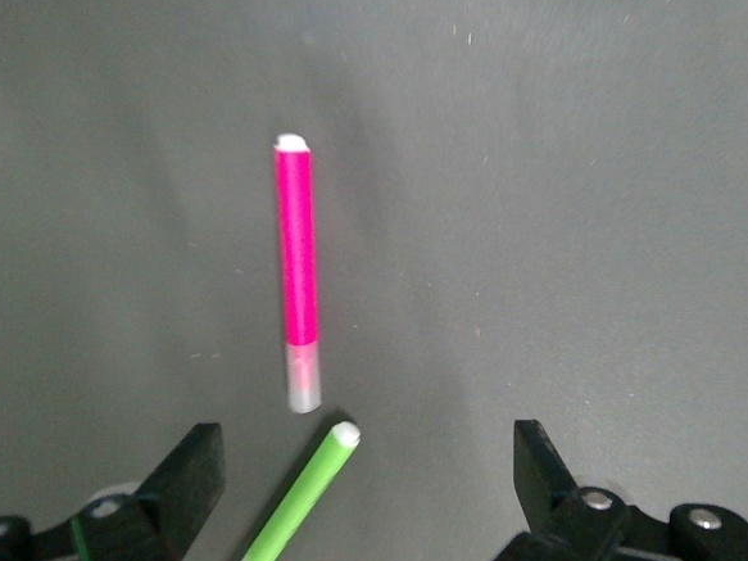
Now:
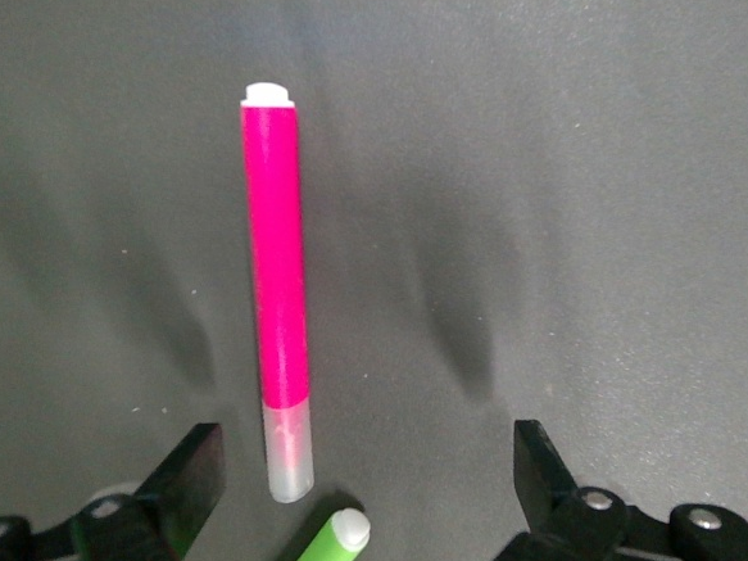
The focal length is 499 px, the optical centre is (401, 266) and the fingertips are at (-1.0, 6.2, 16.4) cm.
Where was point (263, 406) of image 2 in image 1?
[286, 345]
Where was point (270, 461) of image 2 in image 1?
[289, 384]
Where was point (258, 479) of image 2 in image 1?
[280, 396]
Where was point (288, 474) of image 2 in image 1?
[302, 393]
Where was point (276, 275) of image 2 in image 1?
[297, 257]
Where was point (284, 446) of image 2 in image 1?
[300, 372]
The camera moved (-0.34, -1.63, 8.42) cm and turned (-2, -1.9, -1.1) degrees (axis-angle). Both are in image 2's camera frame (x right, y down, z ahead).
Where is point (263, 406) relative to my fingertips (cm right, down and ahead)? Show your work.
Match in image 1: (286, 345)
Lens distortion: small
With the camera's turn undone = (286, 345) rotated by (2, 1.9, 1.1) degrees = (303, 325)
Disparity in y = 325 − 406 = -81 px
Pixels from centre = 325 − 266 = 59 px
Depth = (focal length × move down − pixels from centre × move ahead) / disparity = (499 × (-1.63) − 59 × 8.42) / (-81) = (-813.37 − 496.78) / (-81) = -1310.15 / (-81) = 16.2 cm
Right of the camera = (x − centre x) × depth / focal length = (263 − 401) × 16.2 / 499 = -4.5 cm
Down from the camera = (y − centre y) × depth / focal length = (406 − 266) × 16.2 / 499 = 4.5 cm
From the fingertips = (right, down, depth) − fingertips = (-4.5, 4.5, 16.2) − (-1.0, 6.2, 16.4) = (-3.5, -1.7, -0.2) cm
Would closing now pinch that exact spot? maybe
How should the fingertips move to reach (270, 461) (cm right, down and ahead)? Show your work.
Match in image 1: (289, 384)
Lens distortion: small
With the camera's turn undone = (289, 384) rotated by (2, 1.9, 1.1) degrees = (305, 363)
Disparity in y = 363 − 461 = -98 px
Pixels from centre = 363 − 266 = 97 px
Depth = (focal length × move down − pixels from centre × move ahead) / disparity = (499 × (-1.63) − 97 × 8.42) / (-98) = (-813.37 − 816.74) / (-98) = -1630.11 / (-98) = 16.6 cm
Right of the camera = (x − centre x) × depth / focal length = (270 − 401) × 16.6 / 499 = -4.4 cm
Down from the camera = (y − centre y) × depth / focal length = (461 − 266) × 16.6 / 499 = 6.5 cm
From the fingertips = (right, down, depth) − fingertips = (-4.4, 6.5, 16.6) − (-1.0, 6.2, 16.4) = (-3.4, 0.3, 0.2) cm
Would closing now pinch that exact spot? maybe
